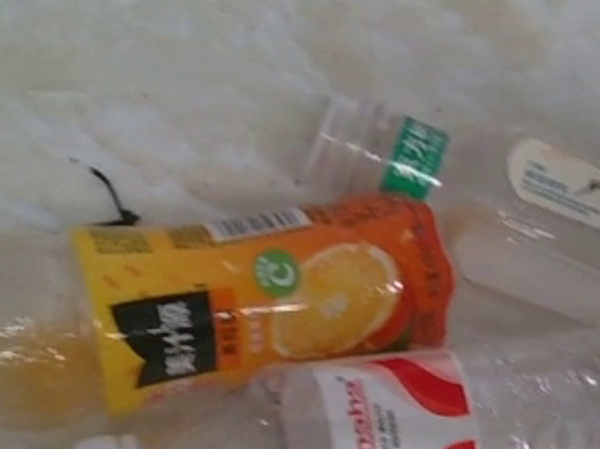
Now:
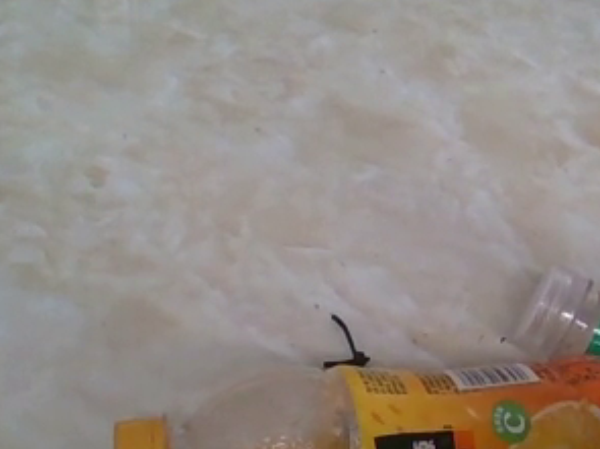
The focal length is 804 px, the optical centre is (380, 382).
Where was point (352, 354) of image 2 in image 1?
[119, 213]
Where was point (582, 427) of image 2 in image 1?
[361, 272]
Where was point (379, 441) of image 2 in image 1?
[117, 310]
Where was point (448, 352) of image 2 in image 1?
[232, 202]
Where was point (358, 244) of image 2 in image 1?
[123, 83]
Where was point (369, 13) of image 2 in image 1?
out of view
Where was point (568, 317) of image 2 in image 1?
[355, 149]
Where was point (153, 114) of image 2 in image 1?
out of view
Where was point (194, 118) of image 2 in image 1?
out of view
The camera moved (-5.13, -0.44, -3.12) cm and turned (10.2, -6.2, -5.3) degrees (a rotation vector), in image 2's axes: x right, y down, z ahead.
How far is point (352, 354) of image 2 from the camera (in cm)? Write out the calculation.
Same point in image 1: (119, 213)
Lens distortion: small
Without the rotation = (119, 213) rotated by (-10.2, 6.2, 5.3) degrees = (226, 343)
Parallax in x = 226 - 352 = -126 px
Pixels from centre = 226 - 380 = -154 px
Depth = (focal length * move right - pixels from centre * move ahead) / parallax = (804 * (-5.13) - (-154) * (-3.12)) / (-126) = (-4124.52 - 480.48) / (-126) = -4605 / (-126) = 36.5 cm
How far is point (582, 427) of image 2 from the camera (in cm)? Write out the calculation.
Same point in image 1: (361, 272)
Lens distortion: small
Without the rotation = (361, 272) rotated by (-10.2, 6.2, 5.3) degrees = (452, 418)
Parallax in x = 452 - 582 = -130 px
Pixels from centre = 452 - 380 = 72 px
Depth = (focal length * move right - pixels from centre * move ahead) / parallax = (804 * (-5.13) - 72 * (-3.12)) / (-130) = (-4124.52 - (-224.64)) / (-130) = -3899.88 / (-130) = 30.0 cm
